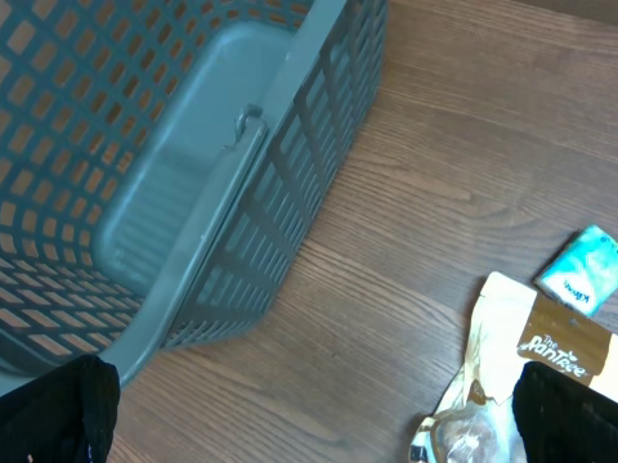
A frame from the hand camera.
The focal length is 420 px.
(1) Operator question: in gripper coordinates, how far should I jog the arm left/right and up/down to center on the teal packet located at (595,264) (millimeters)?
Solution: 258 to the right and 120 down
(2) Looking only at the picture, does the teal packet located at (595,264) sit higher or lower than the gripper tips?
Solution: higher
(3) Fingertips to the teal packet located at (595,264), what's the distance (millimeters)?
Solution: 382
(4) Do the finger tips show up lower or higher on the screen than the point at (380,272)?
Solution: lower
